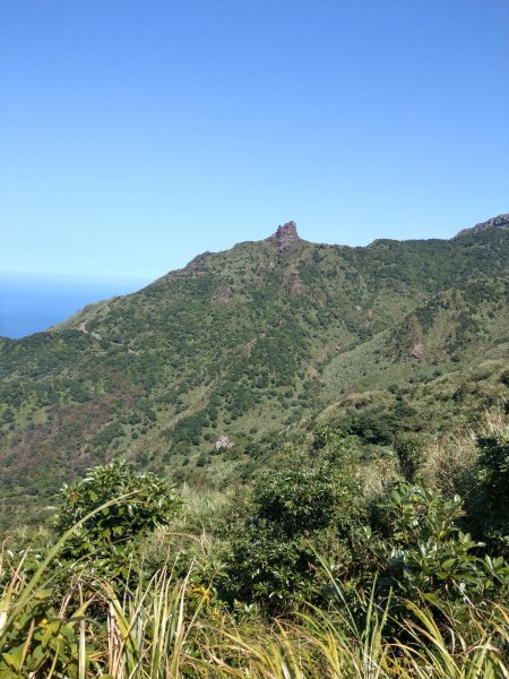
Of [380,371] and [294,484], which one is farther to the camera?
[380,371]

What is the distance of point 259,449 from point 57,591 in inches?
1553

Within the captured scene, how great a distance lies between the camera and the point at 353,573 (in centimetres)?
541

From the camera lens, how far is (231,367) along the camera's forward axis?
77.9m

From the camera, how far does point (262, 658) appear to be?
2248 millimetres

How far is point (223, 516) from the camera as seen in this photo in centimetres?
1081

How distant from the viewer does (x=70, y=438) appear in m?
71.2

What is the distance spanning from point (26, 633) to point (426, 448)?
34.8ft

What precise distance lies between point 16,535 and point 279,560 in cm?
1045

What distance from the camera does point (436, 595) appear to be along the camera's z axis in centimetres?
329

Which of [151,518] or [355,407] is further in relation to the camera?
[355,407]

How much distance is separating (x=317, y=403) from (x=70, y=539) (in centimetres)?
6182

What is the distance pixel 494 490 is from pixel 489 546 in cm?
64

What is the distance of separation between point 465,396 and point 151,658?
2564 cm

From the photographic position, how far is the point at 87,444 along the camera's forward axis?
69.0 meters

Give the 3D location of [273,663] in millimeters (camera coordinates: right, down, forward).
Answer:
(96, 1674, 2352)

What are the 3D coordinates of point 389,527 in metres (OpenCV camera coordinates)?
(1.89, 2.63, 6.35)

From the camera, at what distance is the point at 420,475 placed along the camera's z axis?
27.8 ft

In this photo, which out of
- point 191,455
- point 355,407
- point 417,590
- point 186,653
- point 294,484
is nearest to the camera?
point 186,653

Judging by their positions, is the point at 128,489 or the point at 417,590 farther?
the point at 128,489

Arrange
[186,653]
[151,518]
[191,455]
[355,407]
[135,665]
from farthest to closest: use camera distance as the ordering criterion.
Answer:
[191,455], [355,407], [151,518], [186,653], [135,665]

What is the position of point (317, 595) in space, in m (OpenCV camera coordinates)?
(0.79, 3.23, 5.74)

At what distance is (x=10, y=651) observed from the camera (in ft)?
6.54
